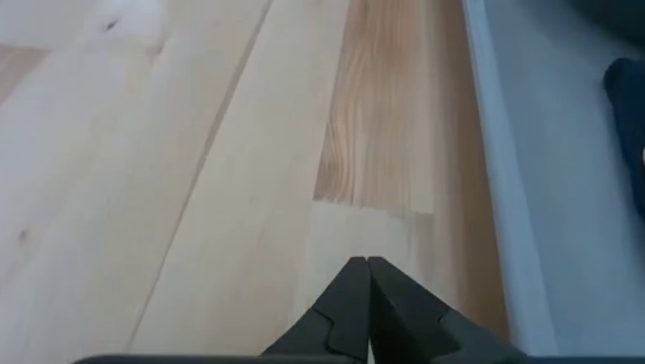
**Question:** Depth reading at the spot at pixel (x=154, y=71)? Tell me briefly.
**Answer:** Around 19.5 cm.

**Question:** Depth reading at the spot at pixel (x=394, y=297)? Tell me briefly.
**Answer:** Around 7.8 cm.

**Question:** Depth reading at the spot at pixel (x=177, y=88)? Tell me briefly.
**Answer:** Around 18.7 cm.

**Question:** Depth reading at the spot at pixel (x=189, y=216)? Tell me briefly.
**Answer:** Around 14.3 cm.

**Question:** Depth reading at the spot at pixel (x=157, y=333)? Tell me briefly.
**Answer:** Around 11.7 cm.

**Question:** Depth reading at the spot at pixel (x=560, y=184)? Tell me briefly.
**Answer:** Around 15.4 cm.

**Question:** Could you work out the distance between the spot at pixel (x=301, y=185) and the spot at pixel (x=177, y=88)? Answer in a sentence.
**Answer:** That's roughly 8.0 cm.

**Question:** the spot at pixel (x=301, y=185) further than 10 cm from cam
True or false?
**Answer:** True.

